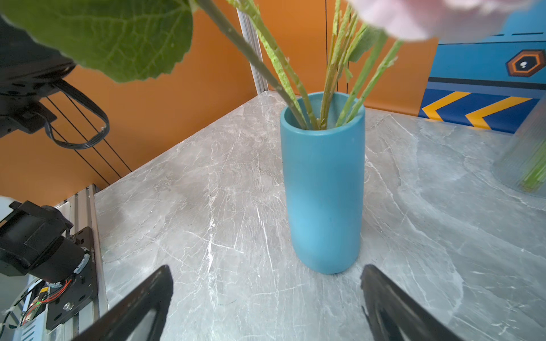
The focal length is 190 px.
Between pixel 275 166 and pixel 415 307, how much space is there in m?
0.405

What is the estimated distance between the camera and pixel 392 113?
1.686 ft

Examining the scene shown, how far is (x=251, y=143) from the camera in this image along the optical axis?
1.863 feet

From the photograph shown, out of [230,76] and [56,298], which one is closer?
[56,298]

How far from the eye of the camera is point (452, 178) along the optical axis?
335 mm

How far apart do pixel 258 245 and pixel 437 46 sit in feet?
1.775

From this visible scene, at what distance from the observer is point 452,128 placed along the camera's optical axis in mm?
422

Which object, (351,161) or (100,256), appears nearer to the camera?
(351,161)

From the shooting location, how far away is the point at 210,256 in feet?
1.097

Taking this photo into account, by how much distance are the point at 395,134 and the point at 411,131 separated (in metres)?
0.034

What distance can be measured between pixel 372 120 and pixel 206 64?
59.9 centimetres

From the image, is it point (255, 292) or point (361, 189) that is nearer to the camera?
point (361, 189)

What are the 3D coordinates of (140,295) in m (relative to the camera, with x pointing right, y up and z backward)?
(-0.049, -0.047, -0.074)

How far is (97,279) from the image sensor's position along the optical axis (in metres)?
0.354

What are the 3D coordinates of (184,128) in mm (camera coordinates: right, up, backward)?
(-318, 133, -743)

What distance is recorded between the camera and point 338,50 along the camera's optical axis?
0.162 metres

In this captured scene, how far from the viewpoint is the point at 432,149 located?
0.392m

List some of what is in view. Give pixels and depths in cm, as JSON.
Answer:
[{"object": "blue vase", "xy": [323, 189], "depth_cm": 17.2}]
